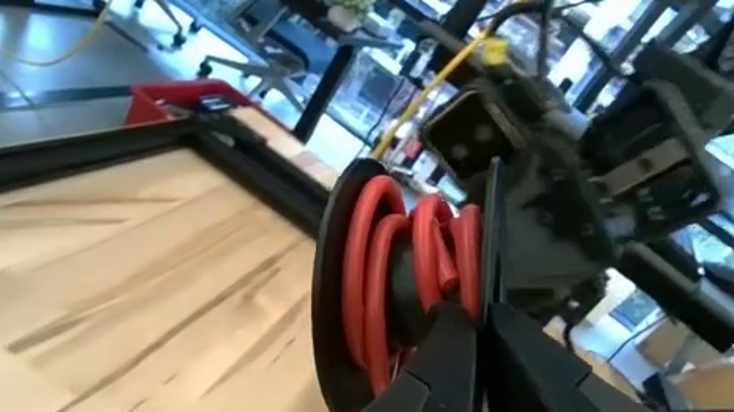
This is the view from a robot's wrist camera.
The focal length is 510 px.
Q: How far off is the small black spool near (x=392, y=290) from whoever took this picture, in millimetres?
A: 130
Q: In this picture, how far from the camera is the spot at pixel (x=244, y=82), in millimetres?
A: 2891
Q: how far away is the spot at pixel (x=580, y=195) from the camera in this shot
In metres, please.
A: 0.19
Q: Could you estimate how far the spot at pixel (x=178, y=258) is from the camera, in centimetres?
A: 38
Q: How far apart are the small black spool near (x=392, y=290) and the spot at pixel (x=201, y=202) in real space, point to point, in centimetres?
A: 36
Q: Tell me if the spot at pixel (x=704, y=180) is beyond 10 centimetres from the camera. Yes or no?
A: Yes.
